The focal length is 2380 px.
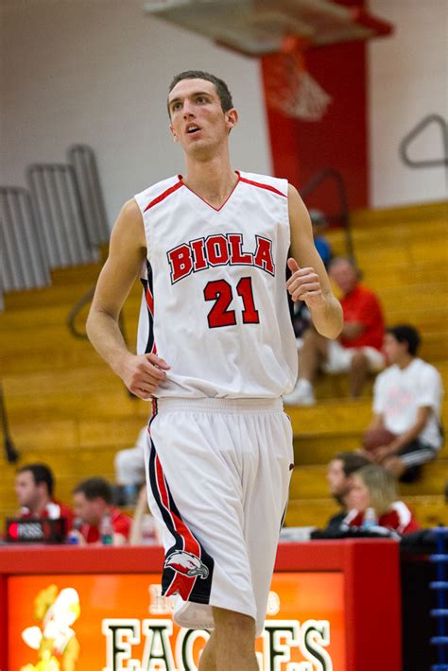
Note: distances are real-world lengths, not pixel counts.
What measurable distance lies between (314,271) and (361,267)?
17.2 m

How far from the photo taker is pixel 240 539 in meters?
6.80

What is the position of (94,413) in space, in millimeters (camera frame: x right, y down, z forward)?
(-1237, 748, 22872)

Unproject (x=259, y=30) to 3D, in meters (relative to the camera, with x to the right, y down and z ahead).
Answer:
(0.36, -3.10, 24.25)

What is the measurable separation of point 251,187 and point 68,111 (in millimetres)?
23395

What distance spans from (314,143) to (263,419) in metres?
19.3

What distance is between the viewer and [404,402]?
58.7 feet

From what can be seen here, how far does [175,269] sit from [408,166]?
1931cm

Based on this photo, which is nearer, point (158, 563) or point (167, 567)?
point (167, 567)

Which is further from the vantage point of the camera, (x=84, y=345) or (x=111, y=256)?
(x=84, y=345)

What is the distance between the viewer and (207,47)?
2902 cm

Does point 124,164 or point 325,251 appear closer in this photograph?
point 325,251

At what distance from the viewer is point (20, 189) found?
2997 cm

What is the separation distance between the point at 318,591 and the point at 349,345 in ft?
37.7

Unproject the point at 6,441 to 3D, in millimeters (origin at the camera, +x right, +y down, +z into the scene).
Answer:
(-2064, 1007, 22590)

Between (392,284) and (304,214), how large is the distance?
15.8 metres

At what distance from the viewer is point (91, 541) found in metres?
15.3

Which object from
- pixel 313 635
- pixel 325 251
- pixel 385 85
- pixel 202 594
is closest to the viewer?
pixel 202 594

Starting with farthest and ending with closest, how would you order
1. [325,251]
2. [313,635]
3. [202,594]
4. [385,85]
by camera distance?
[385,85], [325,251], [313,635], [202,594]

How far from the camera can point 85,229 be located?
2937 centimetres

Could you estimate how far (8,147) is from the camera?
3123 cm

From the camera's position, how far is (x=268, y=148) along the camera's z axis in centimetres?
2718

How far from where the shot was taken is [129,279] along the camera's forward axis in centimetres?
747
